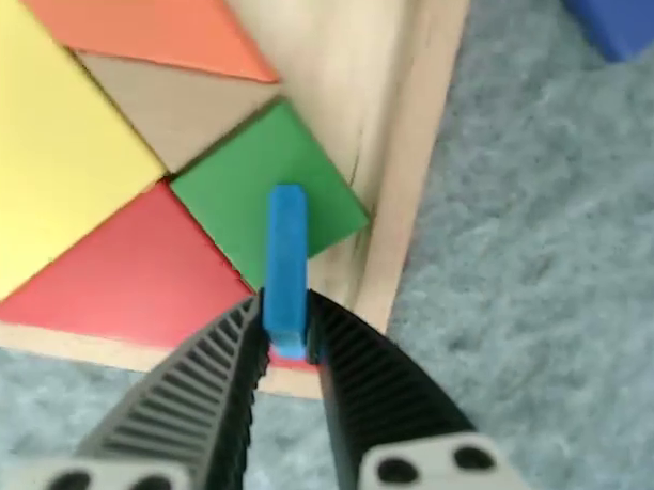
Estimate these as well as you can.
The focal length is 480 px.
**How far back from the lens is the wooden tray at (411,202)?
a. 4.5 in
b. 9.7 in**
a. 4.5 in

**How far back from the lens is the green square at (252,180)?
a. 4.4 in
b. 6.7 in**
a. 4.4 in

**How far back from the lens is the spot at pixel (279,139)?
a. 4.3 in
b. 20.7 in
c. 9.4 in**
a. 4.3 in

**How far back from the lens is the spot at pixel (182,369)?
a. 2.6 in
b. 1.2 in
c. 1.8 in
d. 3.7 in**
d. 3.7 in

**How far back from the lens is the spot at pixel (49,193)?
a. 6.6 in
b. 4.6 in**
b. 4.6 in

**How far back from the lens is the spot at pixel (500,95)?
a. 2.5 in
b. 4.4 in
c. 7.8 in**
b. 4.4 in

